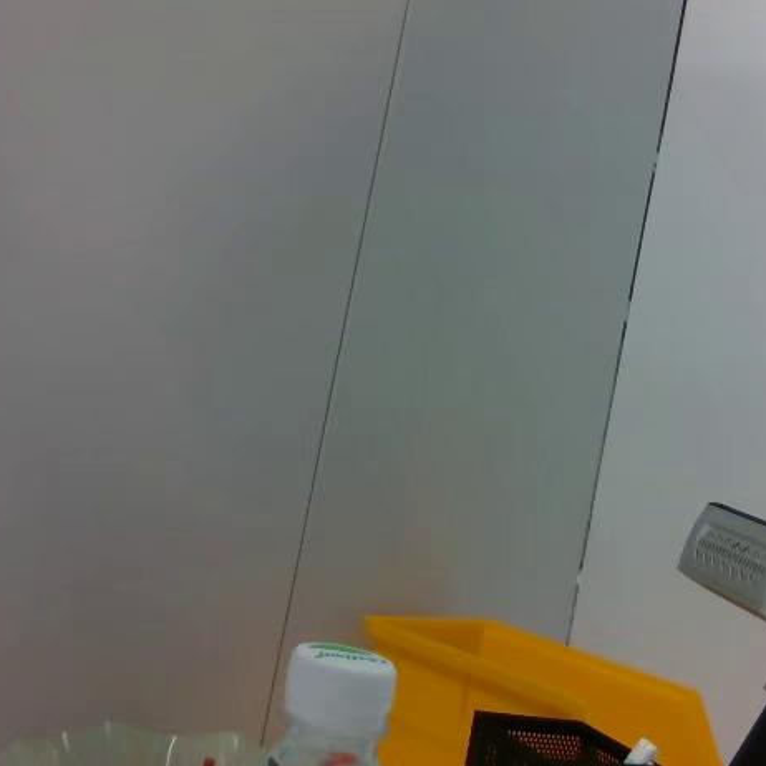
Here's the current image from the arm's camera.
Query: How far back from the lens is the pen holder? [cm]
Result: It's 50.3 centimetres away.
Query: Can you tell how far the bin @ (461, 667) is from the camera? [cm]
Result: 63.5 centimetres from the camera.
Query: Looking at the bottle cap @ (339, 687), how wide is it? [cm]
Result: Around 3.1 centimetres across.
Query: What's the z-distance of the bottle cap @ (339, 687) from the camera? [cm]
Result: Roughly 28.6 centimetres.
